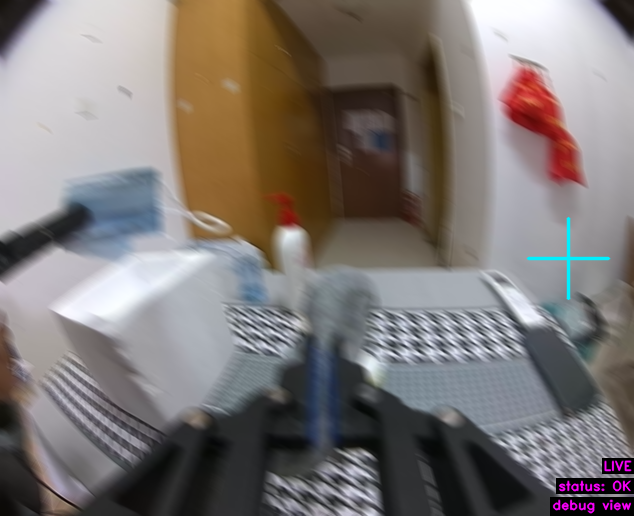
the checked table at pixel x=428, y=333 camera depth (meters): 0.36
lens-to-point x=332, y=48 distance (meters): 2.71
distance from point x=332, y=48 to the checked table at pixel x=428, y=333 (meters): 3.79
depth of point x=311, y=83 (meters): 2.62
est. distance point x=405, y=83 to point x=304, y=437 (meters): 4.17
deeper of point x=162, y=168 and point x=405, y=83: point x=405, y=83
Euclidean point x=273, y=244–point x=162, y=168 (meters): 0.92
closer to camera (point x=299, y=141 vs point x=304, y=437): point x=304, y=437
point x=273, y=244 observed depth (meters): 1.74
